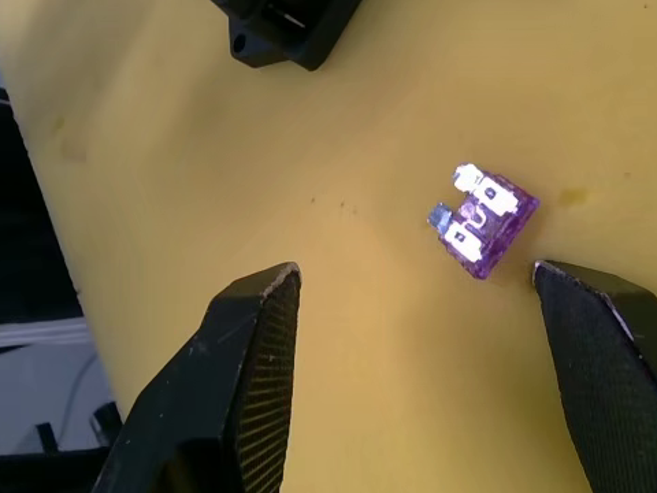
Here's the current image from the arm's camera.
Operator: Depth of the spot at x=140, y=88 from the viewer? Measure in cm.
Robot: Approx. 20.5 centimeters.
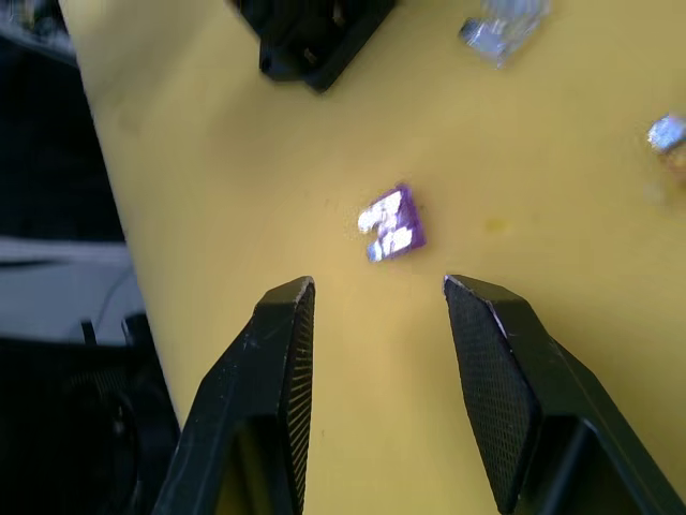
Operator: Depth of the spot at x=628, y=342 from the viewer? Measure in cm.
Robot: Approx. 8.5 centimeters.
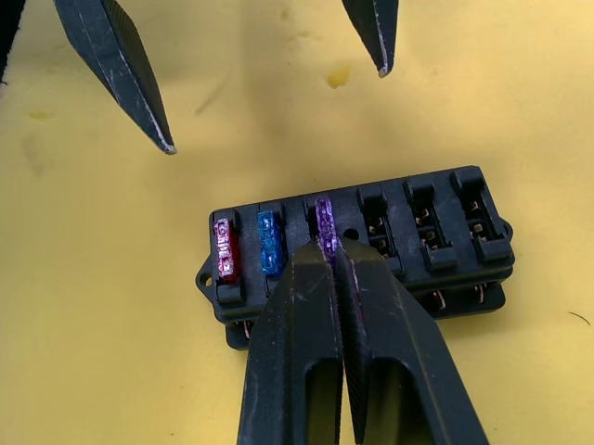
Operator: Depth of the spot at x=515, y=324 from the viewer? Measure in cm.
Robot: Approx. 12.3 centimeters.
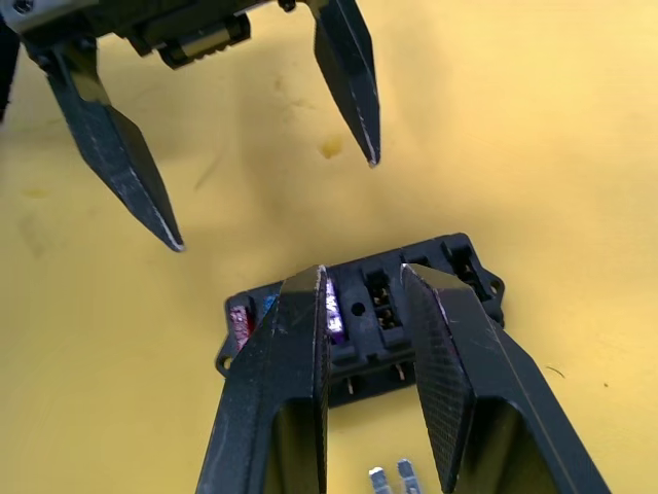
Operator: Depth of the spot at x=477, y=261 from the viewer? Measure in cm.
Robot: Approx. 14.4 centimeters.
